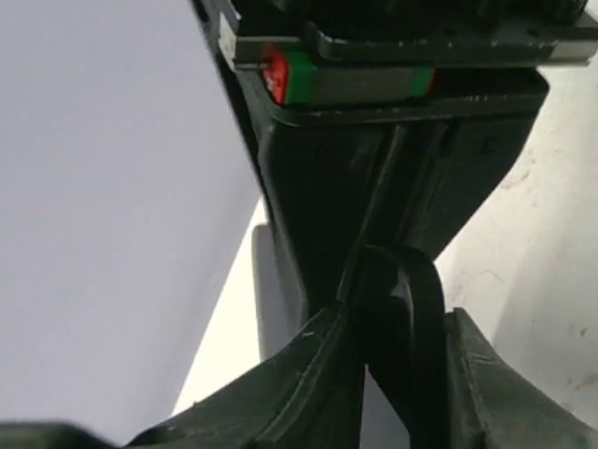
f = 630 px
> Tell me the distance from the camera to point 440,436. In inches, please. Just the number.
4.8
> Tell me the distance from the camera to point 318,139. In inches, please. Just the number.
4.8
> Tell me the distance from the camera to point 154,373. In inches, please. Just the number.
28.9
> Tell me the distance from the camera to point 3,10. In inches, please. Just the number.
24.8
> Tell me the distance from the camera to point 426,304. In inches, please. Just the number.
4.8
> Tell me the distance from the camera to point 132,414. In inches, please. Just the number.
28.9
> What is the depth value of point 299,401 in inches? Just the number.
3.5
> how far is it point 132,414 to point 426,304
In inches, please. Just the number.
26.5
